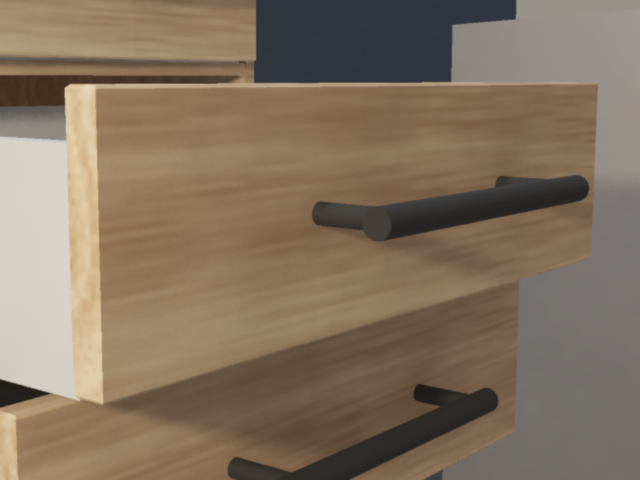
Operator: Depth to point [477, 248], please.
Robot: Approximately 45.4 cm.
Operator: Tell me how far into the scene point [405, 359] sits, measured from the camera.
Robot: I'd say 49.0 cm.
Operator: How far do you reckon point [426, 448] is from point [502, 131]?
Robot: Somewhere around 15.2 cm.
